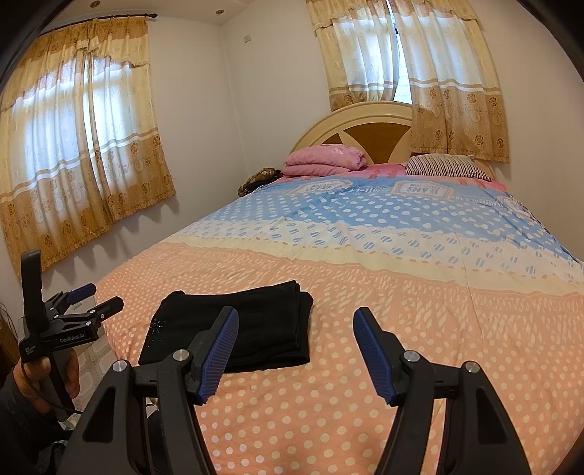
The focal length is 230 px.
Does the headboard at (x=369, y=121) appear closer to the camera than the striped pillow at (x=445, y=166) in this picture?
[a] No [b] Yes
[a] No
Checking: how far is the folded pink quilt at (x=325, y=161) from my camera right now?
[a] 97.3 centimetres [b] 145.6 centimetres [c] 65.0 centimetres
[b] 145.6 centimetres
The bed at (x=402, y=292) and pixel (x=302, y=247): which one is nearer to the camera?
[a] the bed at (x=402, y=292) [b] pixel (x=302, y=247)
[a] the bed at (x=402, y=292)
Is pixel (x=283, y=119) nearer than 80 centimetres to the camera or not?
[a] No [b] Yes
[a] No
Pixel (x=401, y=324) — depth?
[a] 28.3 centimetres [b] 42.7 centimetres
[a] 28.3 centimetres
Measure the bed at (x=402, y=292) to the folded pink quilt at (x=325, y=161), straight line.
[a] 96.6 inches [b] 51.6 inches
[b] 51.6 inches
